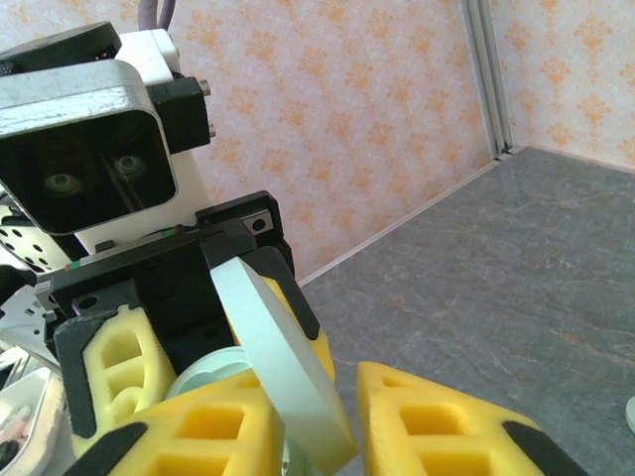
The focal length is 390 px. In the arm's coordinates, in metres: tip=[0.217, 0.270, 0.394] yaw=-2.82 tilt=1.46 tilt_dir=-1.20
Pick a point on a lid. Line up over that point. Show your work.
Lid: pixel (283, 367)
Going straight down, the gripper lands at: (323, 380)
Gap right in the picture: about 0.001 m
Gap up in the picture: about -0.012 m, ignoring height (the point only appears above the landing spot because of the viewpoint)
Picture right, in the arm's axes = (cos(yaw), sin(yaw)) = (cos(-2.82), sin(-2.82)) = (-0.949, -0.316)
Picture up, in the arm's axes = (-sin(yaw), cos(yaw)) = (0.316, -0.949)
Move = gap right * picture right + gap up * picture up = 0.001 * (-0.949, -0.316) + (-0.012) * (0.316, -0.949) = (-0.005, 0.011) m
Goal = tip + move = (0.217, 0.270) + (-0.005, 0.011) = (0.212, 0.281) m
Distance to move = sqrt((-0.005)^2 + 0.011^2) = 0.012 m
Lined up before moving (within 0.02 m)? 0.012 < 0.02, so yes
